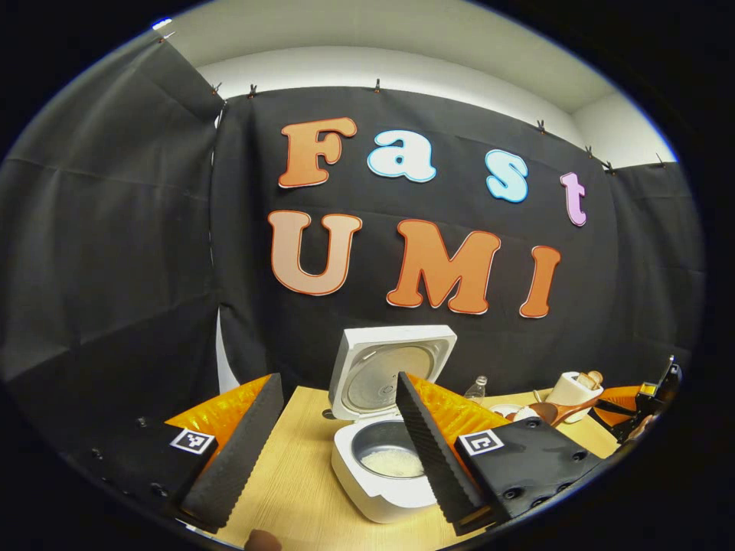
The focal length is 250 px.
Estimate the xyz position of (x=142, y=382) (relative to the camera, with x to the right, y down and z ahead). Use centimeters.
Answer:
(-55.2, 31.2, 35.6)

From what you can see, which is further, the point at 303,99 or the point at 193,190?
the point at 303,99

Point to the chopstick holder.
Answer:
(570, 392)

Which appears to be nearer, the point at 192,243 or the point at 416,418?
the point at 416,418

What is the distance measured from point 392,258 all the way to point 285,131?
0.680m

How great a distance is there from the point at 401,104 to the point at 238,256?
0.929 metres

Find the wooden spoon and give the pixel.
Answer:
(550, 413)

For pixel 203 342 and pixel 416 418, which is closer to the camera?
pixel 416 418

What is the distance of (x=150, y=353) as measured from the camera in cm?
41.0

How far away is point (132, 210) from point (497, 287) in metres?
1.106

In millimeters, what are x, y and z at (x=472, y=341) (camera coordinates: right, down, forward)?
(371, 258, 774)

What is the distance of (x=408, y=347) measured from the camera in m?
0.383

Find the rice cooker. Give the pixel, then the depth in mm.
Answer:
(383, 428), 407 mm

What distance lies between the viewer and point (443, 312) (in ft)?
2.532

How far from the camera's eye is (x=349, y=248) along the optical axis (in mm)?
769

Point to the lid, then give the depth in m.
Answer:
(390, 369), 0.383 m

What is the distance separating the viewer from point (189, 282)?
24.54 inches

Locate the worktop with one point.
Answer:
(298, 490)

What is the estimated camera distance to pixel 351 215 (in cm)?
76.2

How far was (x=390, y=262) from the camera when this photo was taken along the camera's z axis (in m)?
0.767

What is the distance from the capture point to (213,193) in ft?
2.436

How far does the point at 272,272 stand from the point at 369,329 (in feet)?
1.908
